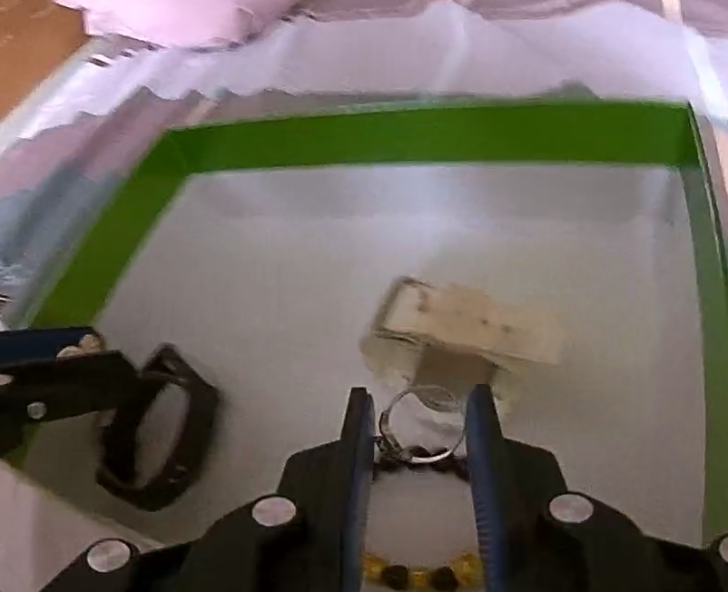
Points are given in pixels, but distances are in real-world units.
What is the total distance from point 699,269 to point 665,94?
177 millimetres

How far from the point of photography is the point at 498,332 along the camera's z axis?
16.7 cm

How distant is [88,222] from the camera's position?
375 millimetres

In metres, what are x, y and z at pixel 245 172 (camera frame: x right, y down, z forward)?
(-0.066, -0.066, 0.297)

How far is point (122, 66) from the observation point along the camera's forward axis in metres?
0.611

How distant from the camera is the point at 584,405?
0.647 feet

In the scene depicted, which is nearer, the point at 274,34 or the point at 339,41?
the point at 339,41

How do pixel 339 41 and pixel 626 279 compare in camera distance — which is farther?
pixel 339 41

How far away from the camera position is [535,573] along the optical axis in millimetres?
69

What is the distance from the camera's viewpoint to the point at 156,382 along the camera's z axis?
0.252m

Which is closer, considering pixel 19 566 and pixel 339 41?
pixel 19 566

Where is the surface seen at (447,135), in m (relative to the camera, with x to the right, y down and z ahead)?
(0.036, -0.071, 0.238)

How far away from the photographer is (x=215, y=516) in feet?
0.700

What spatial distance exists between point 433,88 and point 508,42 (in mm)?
75

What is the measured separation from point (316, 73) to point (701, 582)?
44.5cm

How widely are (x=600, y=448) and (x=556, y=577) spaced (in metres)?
0.131

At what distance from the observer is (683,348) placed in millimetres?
196

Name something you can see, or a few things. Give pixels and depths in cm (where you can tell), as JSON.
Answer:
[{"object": "black strap watch", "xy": [156, 435], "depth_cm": 24.6}, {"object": "thin silver ring", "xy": [419, 435]}]
